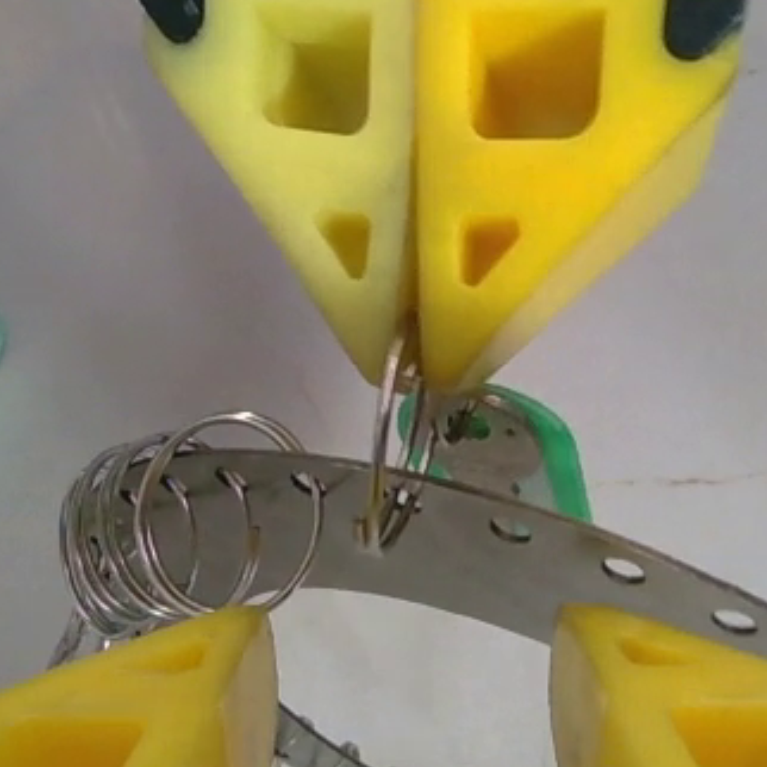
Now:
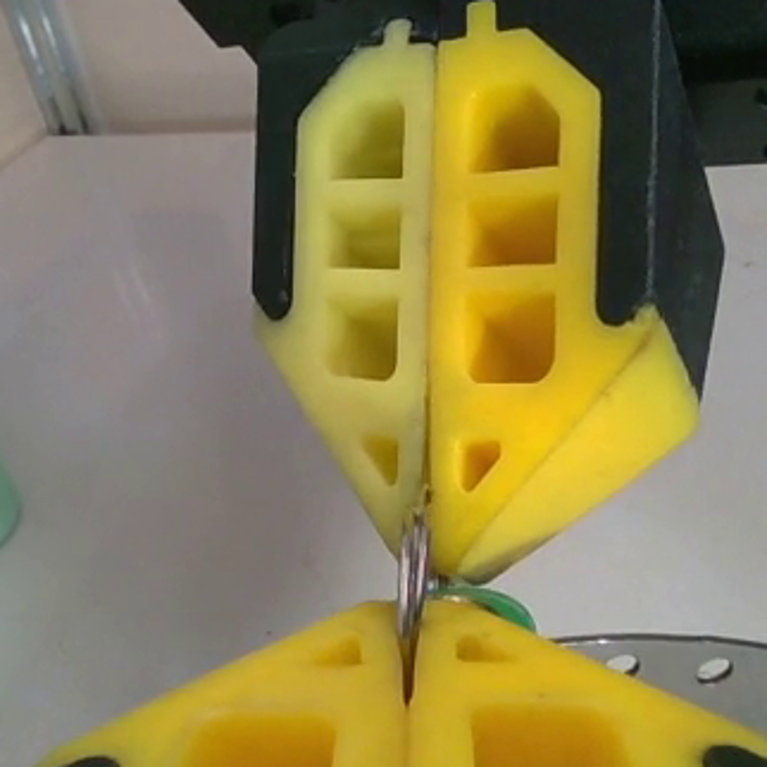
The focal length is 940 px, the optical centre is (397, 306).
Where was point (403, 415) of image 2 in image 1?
[377, 183]
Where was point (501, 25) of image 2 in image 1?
out of view
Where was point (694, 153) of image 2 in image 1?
moved
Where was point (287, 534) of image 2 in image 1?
[276, 357]
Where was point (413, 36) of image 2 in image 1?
out of view
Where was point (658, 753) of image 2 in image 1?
on the gripper
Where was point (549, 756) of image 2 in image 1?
on the gripper
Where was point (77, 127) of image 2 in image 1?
out of view
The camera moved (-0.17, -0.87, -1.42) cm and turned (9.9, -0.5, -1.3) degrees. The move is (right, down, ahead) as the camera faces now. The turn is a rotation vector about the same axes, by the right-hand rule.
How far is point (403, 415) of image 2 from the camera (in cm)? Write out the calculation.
Match in image 1: (377, 183)
Lens distortion: small
Without the rotation = (377, 183) rotated by (-9.9, 0.5, 1.3) degrees = (386, 346)
Parallax in y = 346 - 415 = -69 px
Pixels from centre = 346 - 306 = 40 px
Depth = (focal length * move down - pixels from centre * move ahead) / parallax = (940 * (-0.87) - 40 * (-1.42)) / (-69) = (-817.8 - (-56.8)) / (-69) = -761 / (-69) = 11.0 cm
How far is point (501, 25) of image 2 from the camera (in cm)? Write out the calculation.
Match in image 1: out of view, so can't triangulate
Depth: about 10.6 cm
